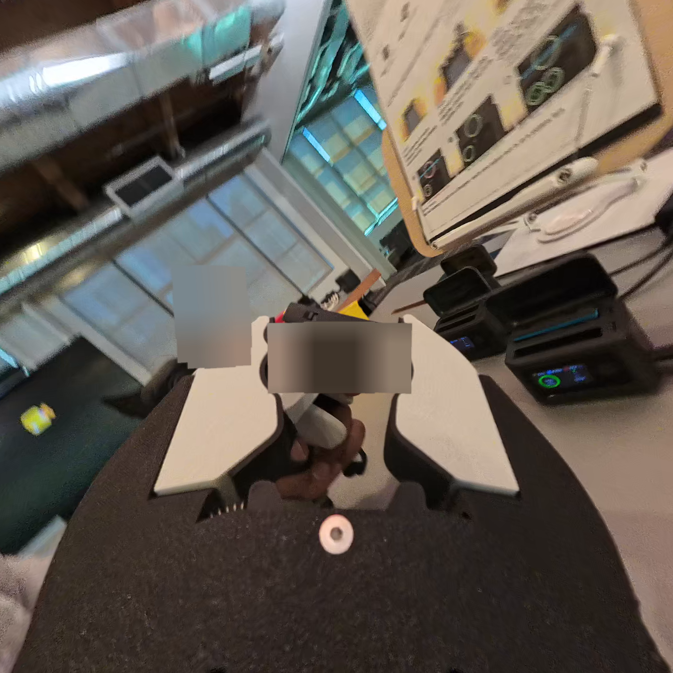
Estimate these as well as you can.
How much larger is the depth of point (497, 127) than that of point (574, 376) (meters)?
0.117 m.

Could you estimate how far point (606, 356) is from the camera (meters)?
0.179 m.

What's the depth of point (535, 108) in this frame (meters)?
0.279 m.

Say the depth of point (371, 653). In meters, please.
0.038 m.

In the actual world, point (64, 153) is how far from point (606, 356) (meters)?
3.873 m.

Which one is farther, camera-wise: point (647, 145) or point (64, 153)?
Point (64, 153).

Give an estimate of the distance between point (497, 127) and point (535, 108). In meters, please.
0.042 m.

